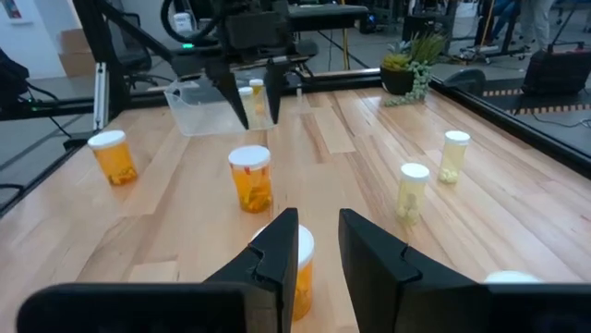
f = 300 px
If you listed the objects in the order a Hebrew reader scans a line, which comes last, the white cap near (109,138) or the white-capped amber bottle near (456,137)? the white cap
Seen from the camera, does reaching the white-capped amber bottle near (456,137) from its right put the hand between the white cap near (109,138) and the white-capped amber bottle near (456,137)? no
